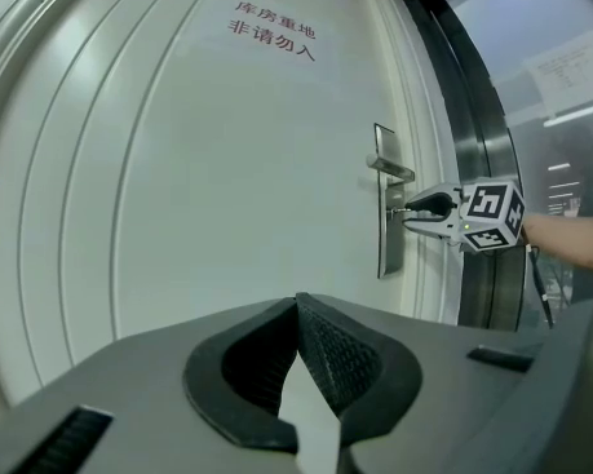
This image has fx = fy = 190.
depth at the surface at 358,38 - 35.9 cm
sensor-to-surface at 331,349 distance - 8.4 cm
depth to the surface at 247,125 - 25.2 cm
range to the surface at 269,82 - 26.1 cm
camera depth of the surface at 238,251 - 25.6 cm
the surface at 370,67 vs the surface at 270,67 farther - The surface at 370,67
